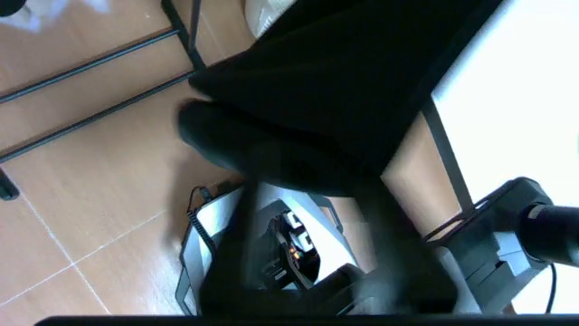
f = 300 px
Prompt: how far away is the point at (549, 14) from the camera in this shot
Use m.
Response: 0.919 m

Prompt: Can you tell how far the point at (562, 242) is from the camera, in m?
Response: 0.379 m

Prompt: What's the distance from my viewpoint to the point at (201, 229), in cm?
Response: 96.8 cm

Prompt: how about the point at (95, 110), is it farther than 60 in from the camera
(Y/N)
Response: N

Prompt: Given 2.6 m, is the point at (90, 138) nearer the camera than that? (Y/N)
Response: Y

